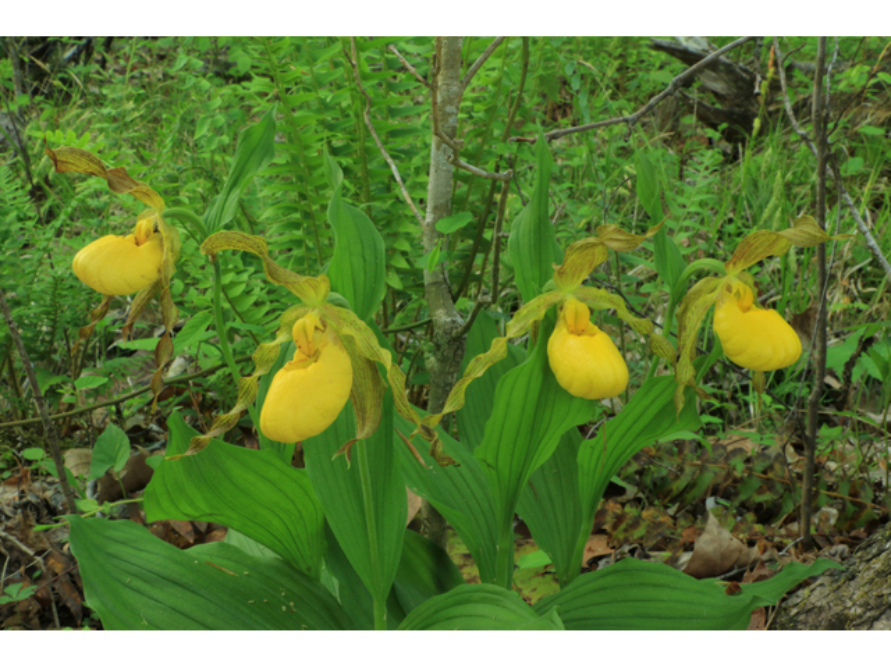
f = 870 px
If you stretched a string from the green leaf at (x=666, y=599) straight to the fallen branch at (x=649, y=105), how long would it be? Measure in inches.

Straight line: 10.8 in.

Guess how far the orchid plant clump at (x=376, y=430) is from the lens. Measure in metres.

It's 0.433 m away.

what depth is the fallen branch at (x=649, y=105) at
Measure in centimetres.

Around 50.3 cm.

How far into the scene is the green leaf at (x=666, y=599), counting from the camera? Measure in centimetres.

The green leaf at (x=666, y=599) sits about 44.9 cm away.

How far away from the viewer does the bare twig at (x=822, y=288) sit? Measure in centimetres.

53.4 cm, roughly.

